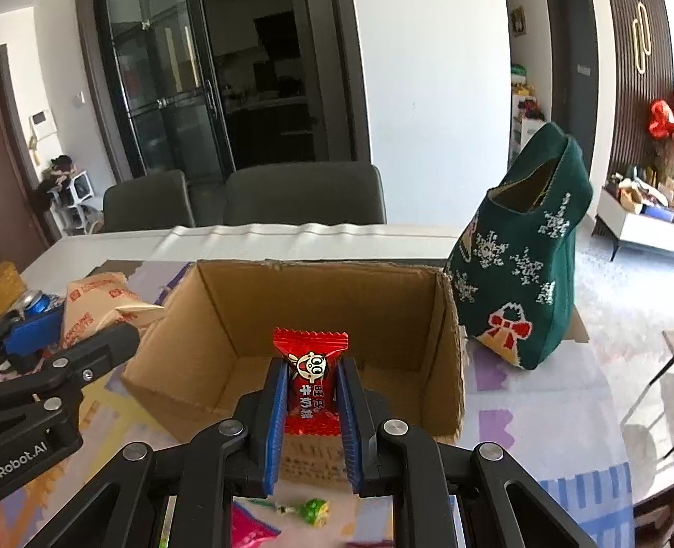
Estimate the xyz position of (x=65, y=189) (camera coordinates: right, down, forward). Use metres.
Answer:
(-1.766, -0.574, 1.477)

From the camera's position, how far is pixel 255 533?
19.8 cm

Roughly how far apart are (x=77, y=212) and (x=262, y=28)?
96.58 inches

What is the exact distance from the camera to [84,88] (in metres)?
1.232

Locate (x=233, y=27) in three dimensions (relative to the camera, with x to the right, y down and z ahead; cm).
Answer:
(-99.5, -255.0, 243.2)

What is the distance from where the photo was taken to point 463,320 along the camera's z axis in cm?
35.4

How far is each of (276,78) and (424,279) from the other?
10.944ft

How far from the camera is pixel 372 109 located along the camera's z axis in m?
1.166

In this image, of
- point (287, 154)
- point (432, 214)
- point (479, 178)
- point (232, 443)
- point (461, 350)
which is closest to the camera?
point (232, 443)

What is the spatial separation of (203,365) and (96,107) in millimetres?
1983

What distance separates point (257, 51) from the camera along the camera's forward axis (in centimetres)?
262.2

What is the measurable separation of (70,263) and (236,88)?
9.864ft

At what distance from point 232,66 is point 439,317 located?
355.2cm

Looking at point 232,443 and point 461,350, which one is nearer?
point 232,443

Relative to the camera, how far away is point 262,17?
2.352m

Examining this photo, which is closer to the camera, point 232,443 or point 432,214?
point 232,443

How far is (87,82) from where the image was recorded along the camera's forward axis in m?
1.213

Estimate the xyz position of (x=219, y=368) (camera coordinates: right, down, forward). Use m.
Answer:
(-0.133, 0.108, 0.334)

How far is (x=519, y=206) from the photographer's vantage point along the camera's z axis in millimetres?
283

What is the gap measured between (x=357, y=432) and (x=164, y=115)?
1916mm

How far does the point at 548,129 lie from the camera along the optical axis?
0.267 meters

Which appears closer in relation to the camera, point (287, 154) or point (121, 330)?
point (121, 330)

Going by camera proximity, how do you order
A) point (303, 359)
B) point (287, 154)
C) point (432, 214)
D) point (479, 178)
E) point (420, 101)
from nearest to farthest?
point (303, 359)
point (420, 101)
point (479, 178)
point (432, 214)
point (287, 154)
